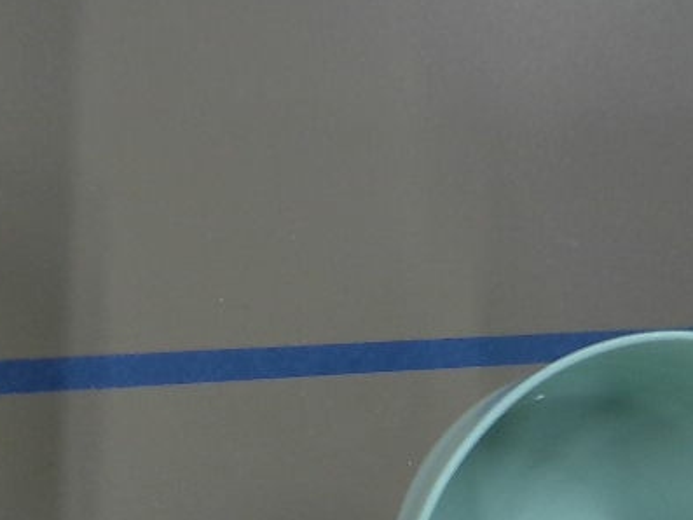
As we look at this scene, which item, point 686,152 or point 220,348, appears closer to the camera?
point 220,348

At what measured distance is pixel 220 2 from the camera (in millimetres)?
253

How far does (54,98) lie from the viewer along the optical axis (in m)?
0.241

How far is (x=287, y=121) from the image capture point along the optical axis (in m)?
0.257

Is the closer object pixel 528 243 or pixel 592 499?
pixel 592 499

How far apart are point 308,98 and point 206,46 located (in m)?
0.036

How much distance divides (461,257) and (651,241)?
0.072m

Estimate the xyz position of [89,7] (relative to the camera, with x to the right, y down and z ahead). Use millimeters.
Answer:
(-78, -77, 244)

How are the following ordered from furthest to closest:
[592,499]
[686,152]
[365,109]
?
[686,152], [365,109], [592,499]

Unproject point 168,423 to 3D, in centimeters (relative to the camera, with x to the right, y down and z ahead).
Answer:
(-5.4, 4.9, 24.7)

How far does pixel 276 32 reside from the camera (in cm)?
25.7

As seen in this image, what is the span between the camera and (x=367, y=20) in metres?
0.264

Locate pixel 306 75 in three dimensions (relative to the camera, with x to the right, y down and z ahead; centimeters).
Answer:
(-1.3, -5.9, 25.9)

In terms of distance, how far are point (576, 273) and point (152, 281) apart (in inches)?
5.59

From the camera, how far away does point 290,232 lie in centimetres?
25.7

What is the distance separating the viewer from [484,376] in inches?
10.67

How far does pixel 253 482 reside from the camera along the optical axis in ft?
0.828

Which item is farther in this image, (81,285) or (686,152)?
(686,152)

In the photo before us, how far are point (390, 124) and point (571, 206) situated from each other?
7.0cm

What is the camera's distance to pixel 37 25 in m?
0.240

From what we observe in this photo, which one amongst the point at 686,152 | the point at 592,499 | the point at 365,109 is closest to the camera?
the point at 592,499

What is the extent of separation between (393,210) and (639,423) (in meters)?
0.097

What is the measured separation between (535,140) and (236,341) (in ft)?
0.398
